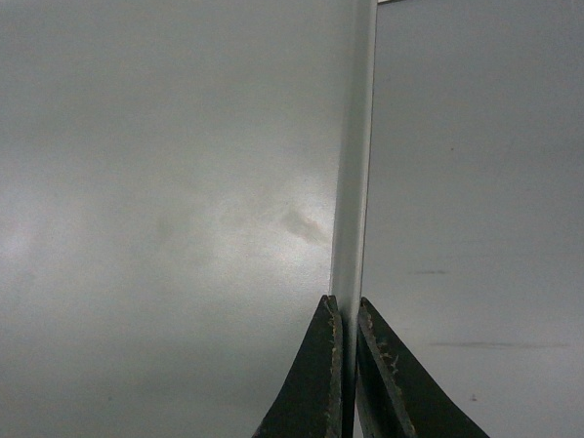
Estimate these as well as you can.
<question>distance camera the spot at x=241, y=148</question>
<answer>5.1 inches</answer>
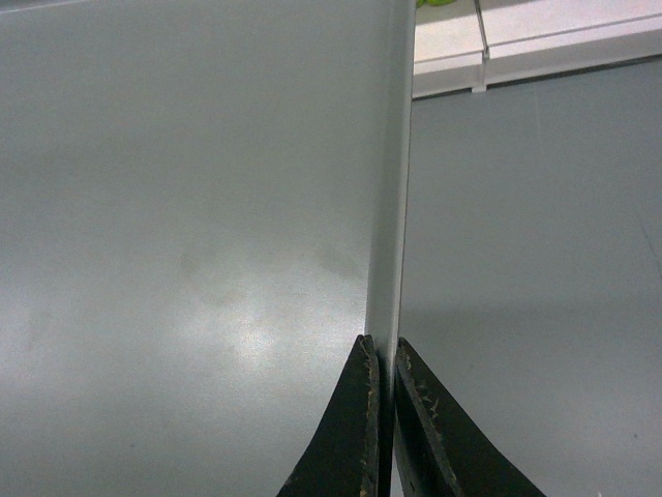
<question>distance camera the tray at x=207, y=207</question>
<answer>5.1 inches</answer>
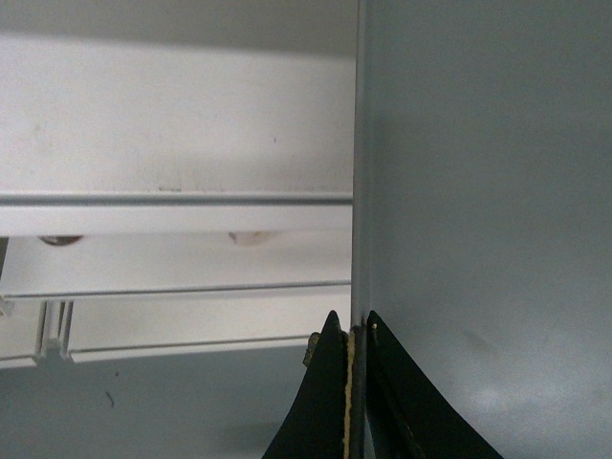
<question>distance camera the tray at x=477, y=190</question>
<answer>4.7 inches</answer>
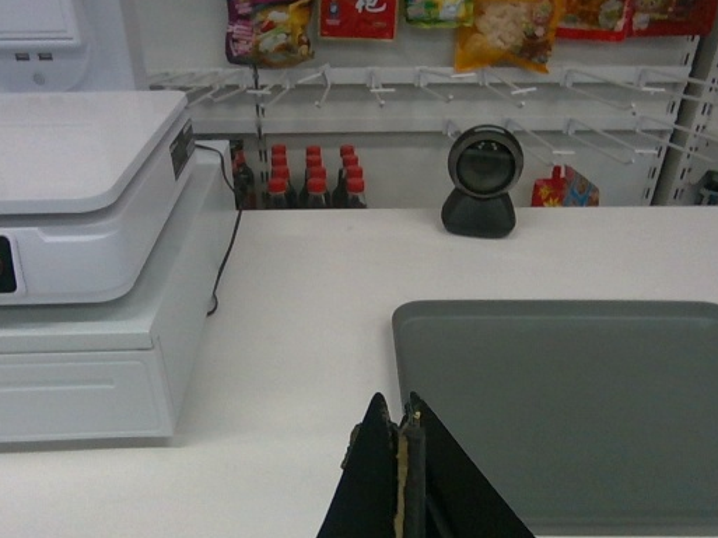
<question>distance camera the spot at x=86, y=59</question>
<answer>23.5 inches</answer>
